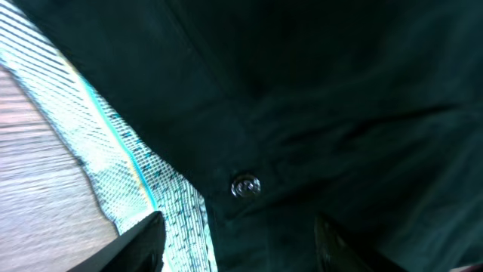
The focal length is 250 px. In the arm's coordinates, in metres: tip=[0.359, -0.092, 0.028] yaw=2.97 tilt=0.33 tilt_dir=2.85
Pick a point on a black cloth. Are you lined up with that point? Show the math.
Black cloth: at (260, 97)
Going straight down, the gripper lands at: (216, 166)
Offset right in the image ≈ 0.023 m
Offset up in the image ≈ 0.035 m
Image right, in the arm's axes = (cos(yaw), sin(yaw)) = (cos(2.97), sin(2.97)) = (-0.985, 0.171)
Image up, in the arm's axes = (-sin(yaw), cos(yaw)) = (-0.171, -0.985)
Move = offset right · image right + offset up · image up = 0.023 · (-0.985, 0.171) + 0.035 · (-0.171, -0.985) = (-0.029, -0.031) m
Goal = tip + move = (0.359, -0.092) + (-0.029, -0.031) = (0.330, -0.123) m
Length of the move = √((-0.029)² + (-0.031)²) = 0.042 m
Lined up (within 0.02 m)? 0.042 ≥ 0.02, so no
